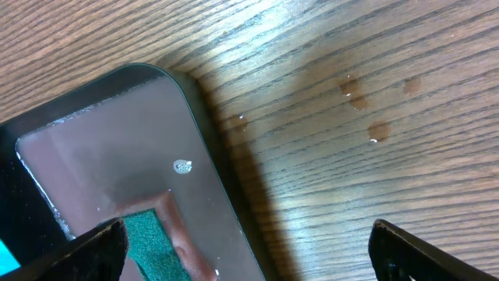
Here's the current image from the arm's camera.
Expressed in the hand's own frame, the displacement to the green sponge is 0.078 m left, 0.094 m down and 0.075 m forward.
